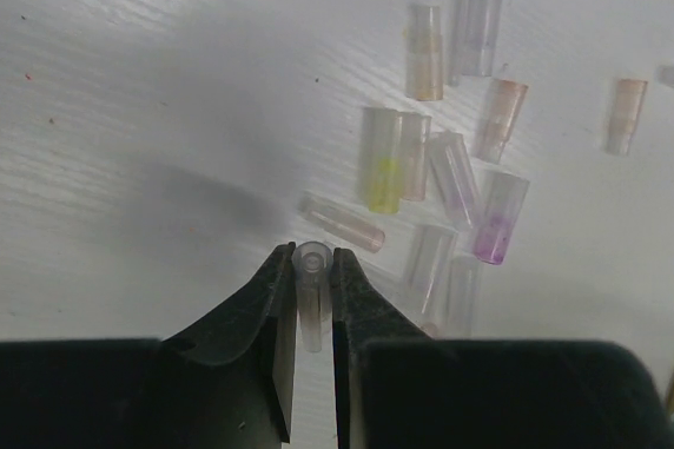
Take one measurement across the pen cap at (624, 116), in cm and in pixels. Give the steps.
Real span ≈ 3.4 cm
Edge pixels: (615, 155), (633, 79)
Span in pixels = √((633 - 615)² + (155 - 79)²) = 78 px
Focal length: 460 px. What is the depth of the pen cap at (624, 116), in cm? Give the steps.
Depth = focal length · real span / span in pixels = 460 · 3.4 / 78 = 20.1 cm
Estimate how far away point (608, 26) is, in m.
0.187
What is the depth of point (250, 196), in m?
0.169
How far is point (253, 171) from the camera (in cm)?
16.6
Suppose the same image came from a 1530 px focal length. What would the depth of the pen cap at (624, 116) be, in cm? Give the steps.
Depth = focal length · real span / span in pixels = 1530 · 3.4 / 78 = 66.7 cm
